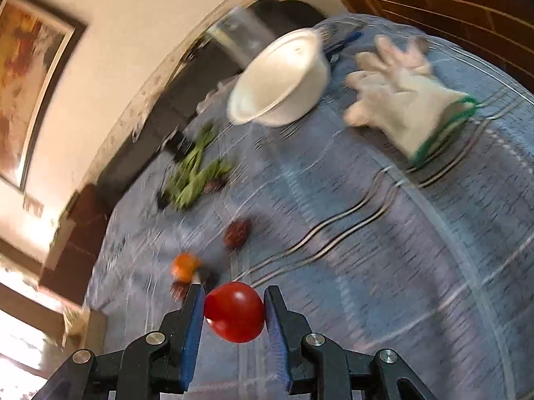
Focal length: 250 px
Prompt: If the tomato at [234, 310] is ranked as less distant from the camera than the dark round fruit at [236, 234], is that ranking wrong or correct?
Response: correct

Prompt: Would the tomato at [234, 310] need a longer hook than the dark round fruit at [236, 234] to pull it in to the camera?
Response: no

